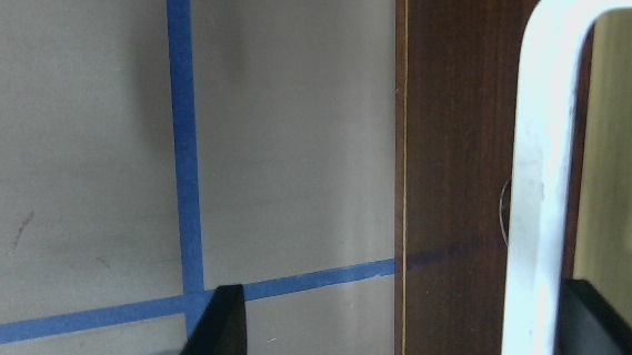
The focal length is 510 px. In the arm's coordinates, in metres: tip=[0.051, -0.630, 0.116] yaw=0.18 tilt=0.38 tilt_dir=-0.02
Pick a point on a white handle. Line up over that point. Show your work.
White handle: at (563, 17)
Going straight down, the gripper lands at: (299, 180)
Error right in the picture ≈ 0.023 m
Error up in the picture ≈ 0.084 m
Picture right, in the arm's axes = (cos(yaw), sin(yaw)) = (cos(0.18), sin(0.18)) = (0.984, 0.179)
Picture up, in the arm's axes = (-sin(yaw), cos(yaw)) = (-0.179, 0.984)
Move = error right * picture right + error up * picture up = 0.023 * (0.984, 0.179) + 0.084 * (-0.179, 0.984) = (0.008, 0.087) m
New position = tip + move = (0.051, -0.630) + (0.008, 0.087) = (0.059, -0.543) m
Distance to move = sqrt(0.008^2 + 0.087^2) = 0.087 m
Lined up before moving (within 0.02 m)? 0.087 >= 0.02, so no
